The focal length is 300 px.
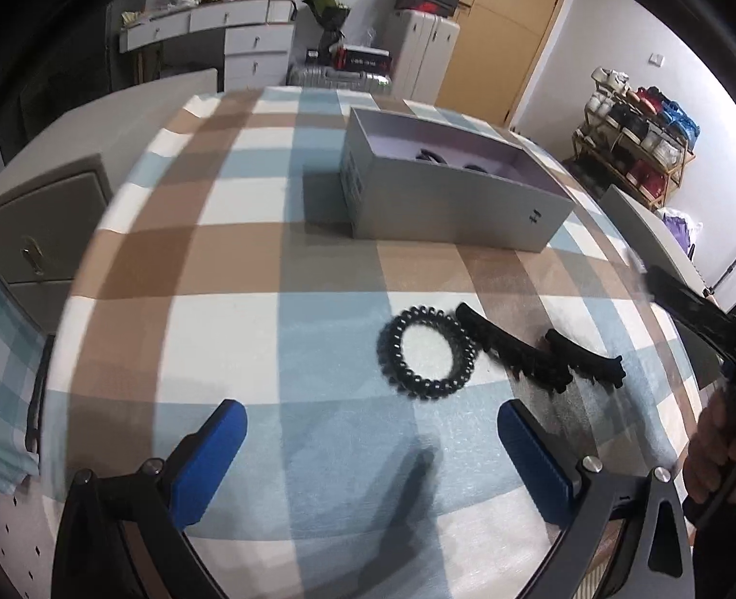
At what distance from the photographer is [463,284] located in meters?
0.195

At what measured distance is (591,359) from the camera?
0.170 m

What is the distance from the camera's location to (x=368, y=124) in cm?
21.8

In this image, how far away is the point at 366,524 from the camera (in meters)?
0.099

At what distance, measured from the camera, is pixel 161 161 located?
22.6 centimetres

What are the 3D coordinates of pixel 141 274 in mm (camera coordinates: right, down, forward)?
(-145, -19, 148)

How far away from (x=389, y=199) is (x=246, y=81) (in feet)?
5.240

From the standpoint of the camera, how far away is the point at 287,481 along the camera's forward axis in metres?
0.104

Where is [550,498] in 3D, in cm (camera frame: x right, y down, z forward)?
(5.2, 5.5, 5.8)

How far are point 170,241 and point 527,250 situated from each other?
0.289 m

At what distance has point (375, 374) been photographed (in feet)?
0.471

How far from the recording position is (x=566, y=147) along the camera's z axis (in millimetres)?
1550

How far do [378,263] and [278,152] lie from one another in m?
0.170

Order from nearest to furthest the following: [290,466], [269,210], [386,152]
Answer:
[290,466]
[269,210]
[386,152]

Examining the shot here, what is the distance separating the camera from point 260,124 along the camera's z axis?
302 mm

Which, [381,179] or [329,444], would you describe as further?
[381,179]

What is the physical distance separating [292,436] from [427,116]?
0.511 m

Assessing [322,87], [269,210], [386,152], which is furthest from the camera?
[322,87]

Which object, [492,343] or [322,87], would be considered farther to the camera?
[322,87]

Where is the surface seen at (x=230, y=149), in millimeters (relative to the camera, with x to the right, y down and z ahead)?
(-142, -158, 254)

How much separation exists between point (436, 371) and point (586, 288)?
0.206 meters

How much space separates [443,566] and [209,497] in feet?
0.344

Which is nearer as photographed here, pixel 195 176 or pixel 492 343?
pixel 492 343
